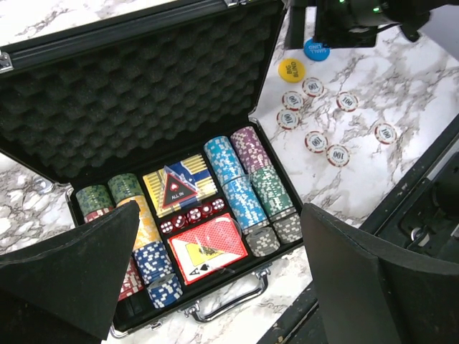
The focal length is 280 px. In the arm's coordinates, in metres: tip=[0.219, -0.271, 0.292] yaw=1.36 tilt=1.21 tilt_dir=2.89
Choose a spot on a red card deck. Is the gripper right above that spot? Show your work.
Red card deck: at (204, 247)
Going straight down, the gripper lands at: (208, 249)
Error right in the picture ≈ -0.006 m
Error up in the picture ≈ 0.002 m
Picture right, in the arm's axes = (cos(yaw), sin(yaw)) = (cos(1.36), sin(1.36)) = (0.209, 0.978)
Picture up, in the arm's axes = (-sin(yaw), cos(yaw)) = (-0.978, 0.209)
Move = error right × picture right + error up × picture up = -0.006 × (0.209, 0.978) + 0.002 × (-0.978, 0.209) = (-0.003, -0.005) m
New position = tip + move = (0.219, -0.271) + (-0.003, -0.005) = (0.216, -0.276) m
Length of the move = √((-0.003)² + (-0.005)²) = 0.006 m
Lined up (within 0.02 m)? 0.006 < 0.02, so yes
